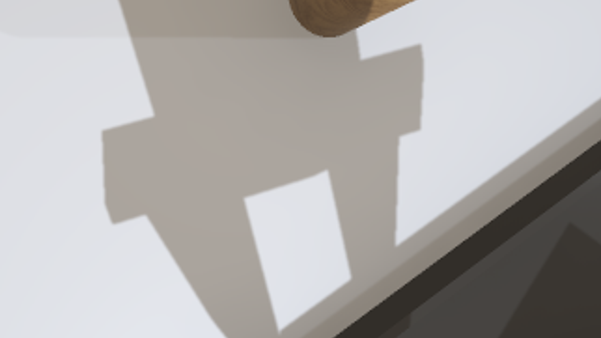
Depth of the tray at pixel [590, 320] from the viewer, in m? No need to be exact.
0.17 meters.

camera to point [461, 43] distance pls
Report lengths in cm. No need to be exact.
15 centimeters.

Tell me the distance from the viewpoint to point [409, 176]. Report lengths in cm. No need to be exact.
15 centimeters.

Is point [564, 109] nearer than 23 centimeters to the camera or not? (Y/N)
Y.

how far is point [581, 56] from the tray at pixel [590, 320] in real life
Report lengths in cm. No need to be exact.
9 centimeters.

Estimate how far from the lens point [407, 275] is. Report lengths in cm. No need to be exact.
16 centimeters.

